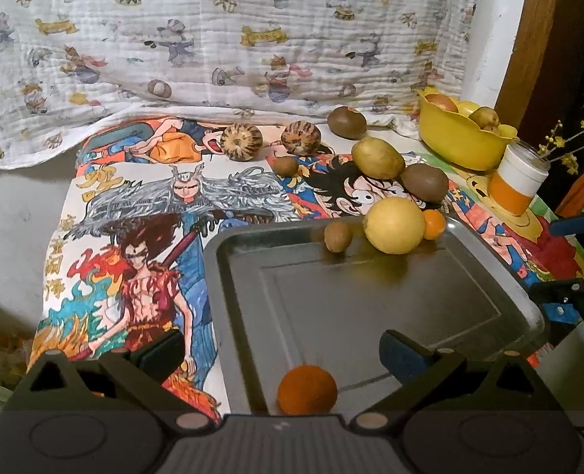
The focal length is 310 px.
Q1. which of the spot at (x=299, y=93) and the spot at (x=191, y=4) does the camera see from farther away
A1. The spot at (x=299, y=93).

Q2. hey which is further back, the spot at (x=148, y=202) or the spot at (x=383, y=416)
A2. The spot at (x=148, y=202).

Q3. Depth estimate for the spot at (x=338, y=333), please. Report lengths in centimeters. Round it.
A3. 21 cm.

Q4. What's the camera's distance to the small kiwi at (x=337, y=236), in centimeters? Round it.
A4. 27 cm.

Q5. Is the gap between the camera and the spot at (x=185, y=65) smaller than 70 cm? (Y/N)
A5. Y.

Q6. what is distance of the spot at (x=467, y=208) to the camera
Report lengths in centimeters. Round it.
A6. 37 cm.

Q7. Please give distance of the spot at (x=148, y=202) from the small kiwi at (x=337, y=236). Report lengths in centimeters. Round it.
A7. 19 cm.

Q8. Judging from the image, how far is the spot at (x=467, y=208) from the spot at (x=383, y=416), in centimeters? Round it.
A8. 40 cm.

